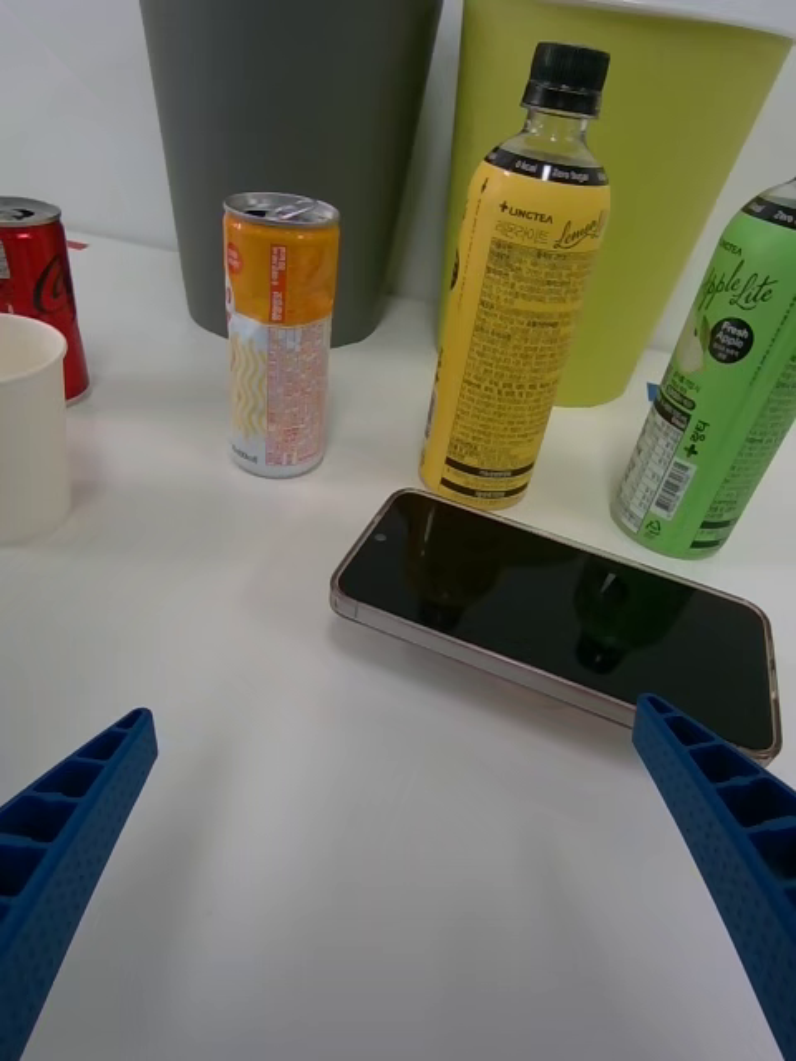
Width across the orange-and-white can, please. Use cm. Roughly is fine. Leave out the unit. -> 5
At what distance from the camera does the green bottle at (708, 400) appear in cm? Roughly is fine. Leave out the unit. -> 29
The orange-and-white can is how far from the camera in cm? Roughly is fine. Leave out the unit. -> 30
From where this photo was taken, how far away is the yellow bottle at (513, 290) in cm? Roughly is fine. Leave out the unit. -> 28
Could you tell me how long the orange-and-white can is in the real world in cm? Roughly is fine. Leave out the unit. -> 14
